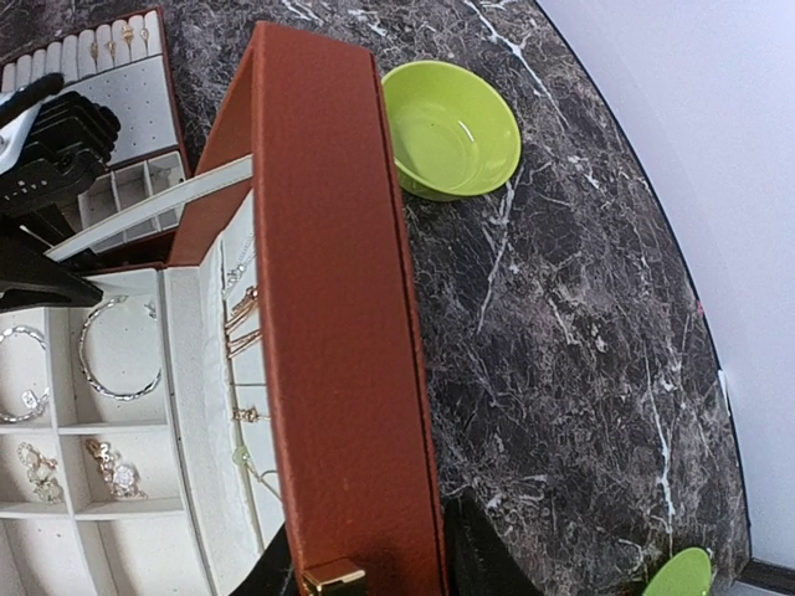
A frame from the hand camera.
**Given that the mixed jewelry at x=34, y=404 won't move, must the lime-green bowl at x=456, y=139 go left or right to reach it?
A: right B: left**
B

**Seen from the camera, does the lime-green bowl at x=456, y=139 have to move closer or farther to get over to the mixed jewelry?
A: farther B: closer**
B

